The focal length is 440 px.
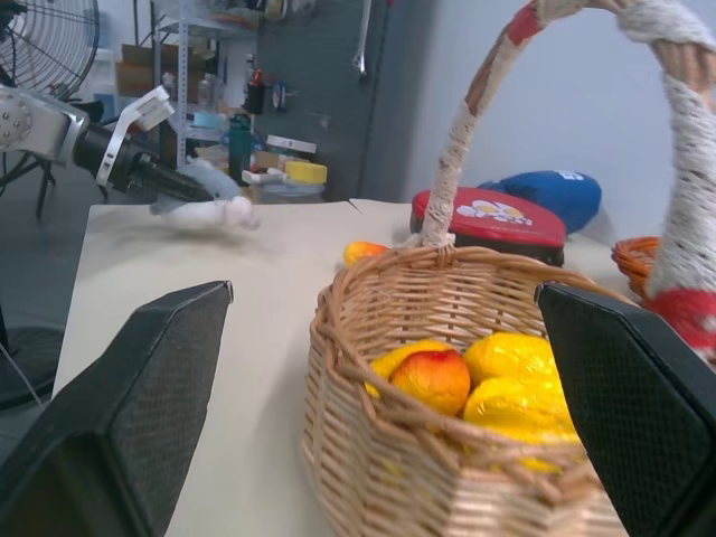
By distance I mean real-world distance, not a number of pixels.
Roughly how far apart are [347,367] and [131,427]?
0.130m

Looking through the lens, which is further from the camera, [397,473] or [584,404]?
[397,473]

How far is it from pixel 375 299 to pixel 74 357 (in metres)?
0.221

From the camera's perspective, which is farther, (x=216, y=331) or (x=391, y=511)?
(x=391, y=511)

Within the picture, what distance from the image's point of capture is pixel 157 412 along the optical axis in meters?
0.064

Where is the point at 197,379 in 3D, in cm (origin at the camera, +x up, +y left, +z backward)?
(-2.0, 2.8, -7.9)

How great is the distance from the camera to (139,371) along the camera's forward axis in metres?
0.060

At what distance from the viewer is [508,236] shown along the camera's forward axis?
1.605 feet

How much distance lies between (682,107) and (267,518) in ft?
0.826

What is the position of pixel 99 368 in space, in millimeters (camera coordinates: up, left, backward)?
(-14, 35, -61)

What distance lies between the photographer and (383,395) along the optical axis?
0.168 meters

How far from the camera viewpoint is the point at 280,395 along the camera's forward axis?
0.318 m

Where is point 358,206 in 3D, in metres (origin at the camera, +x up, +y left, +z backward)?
(0.109, -0.010, -0.790)

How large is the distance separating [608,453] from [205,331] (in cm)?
7.4

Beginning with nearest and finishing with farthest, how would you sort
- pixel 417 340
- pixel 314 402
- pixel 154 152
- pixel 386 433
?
pixel 386 433, pixel 314 402, pixel 417 340, pixel 154 152

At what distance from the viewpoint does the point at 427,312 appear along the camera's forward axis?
31.9 centimetres

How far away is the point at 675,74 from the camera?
153 mm

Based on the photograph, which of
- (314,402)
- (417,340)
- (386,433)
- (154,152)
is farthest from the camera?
(154,152)

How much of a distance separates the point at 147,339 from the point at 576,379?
7.7 centimetres

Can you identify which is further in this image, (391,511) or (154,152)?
(154,152)

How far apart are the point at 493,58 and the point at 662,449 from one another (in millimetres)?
225

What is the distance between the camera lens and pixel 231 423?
0.284 m

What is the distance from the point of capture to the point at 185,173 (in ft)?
1.619
